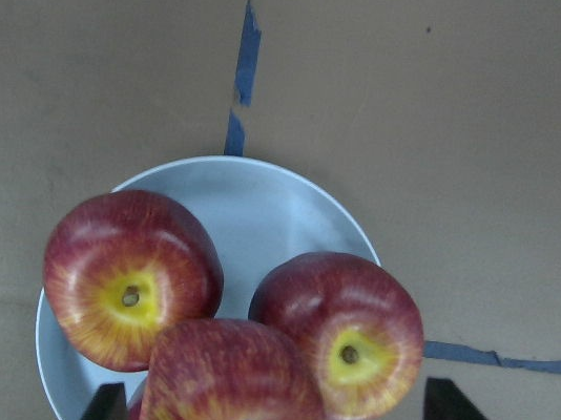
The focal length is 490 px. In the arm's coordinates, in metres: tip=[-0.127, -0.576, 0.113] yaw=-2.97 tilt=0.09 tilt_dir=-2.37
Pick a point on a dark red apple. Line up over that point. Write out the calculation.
Dark red apple: pixel (232, 394)
Spot straight below the gripper: (273, 394)
Error right in the picture ≈ -0.014 m
Error up in the picture ≈ 0.007 m
Picture right, in the arm's axes = (cos(yaw), sin(yaw)) = (cos(-2.97), sin(-2.97)) = (-0.985, -0.171)
Picture up, in the arm's axes = (-sin(yaw), cos(yaw)) = (0.171, -0.985)
Move = error right × picture right + error up × picture up = -0.014 × (-0.985, -0.171) + 0.007 × (0.171, -0.985) = (0.015, -0.005) m
New position = tip + move = (-0.127, -0.576) + (0.015, -0.005) = (-0.112, -0.581) m
Length of the move = √(0.015² + (-0.005)²) = 0.016 m
Lined up already (within 0.02 m)? 0.016 < 0.02, so yes
